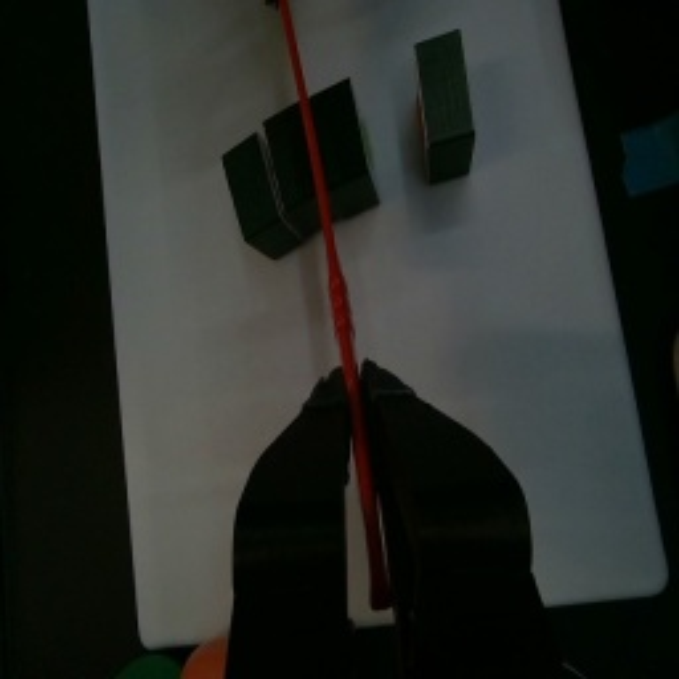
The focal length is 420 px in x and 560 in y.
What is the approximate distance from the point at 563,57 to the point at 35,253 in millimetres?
326

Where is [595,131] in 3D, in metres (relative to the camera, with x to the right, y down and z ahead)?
(0.120, -0.074, 0.195)

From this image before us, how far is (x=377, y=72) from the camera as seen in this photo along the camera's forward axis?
0.732ft

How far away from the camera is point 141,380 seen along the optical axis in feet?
0.81

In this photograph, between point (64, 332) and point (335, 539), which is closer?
point (335, 539)

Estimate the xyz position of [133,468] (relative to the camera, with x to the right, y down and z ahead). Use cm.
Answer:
(-12.4, 5.7, 24.5)

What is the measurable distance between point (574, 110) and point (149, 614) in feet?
0.99

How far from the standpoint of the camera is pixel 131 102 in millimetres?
261

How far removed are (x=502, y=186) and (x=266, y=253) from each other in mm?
122

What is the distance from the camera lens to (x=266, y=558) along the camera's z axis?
70 millimetres

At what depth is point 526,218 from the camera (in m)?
0.20

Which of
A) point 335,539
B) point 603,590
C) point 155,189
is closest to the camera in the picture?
point 335,539

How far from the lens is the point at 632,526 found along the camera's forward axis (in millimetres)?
182

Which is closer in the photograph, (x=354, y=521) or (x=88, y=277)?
(x=354, y=521)

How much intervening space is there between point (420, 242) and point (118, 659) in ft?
0.82

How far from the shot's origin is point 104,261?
259mm

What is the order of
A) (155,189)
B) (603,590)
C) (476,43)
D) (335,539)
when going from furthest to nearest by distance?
(155,189) → (476,43) → (603,590) → (335,539)

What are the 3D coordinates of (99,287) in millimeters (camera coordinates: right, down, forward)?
(-153, -25, 259)

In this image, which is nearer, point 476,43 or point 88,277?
point 476,43

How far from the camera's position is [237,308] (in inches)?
9.24

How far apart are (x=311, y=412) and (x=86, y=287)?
0.22 m

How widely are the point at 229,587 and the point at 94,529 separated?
9.4 centimetres

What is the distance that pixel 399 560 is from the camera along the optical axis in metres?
0.10
